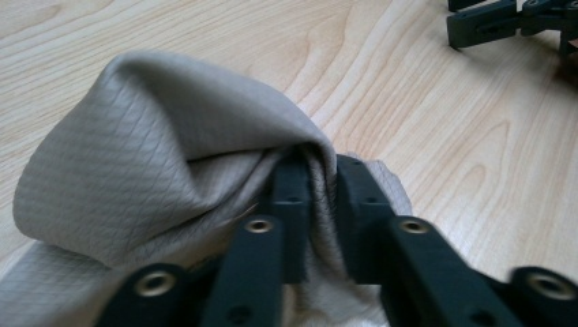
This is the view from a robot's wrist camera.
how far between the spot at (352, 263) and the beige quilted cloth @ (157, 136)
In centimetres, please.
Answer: 6.2 cm
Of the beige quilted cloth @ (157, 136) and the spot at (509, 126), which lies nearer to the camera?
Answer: the beige quilted cloth @ (157, 136)
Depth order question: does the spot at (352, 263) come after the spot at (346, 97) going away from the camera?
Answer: no
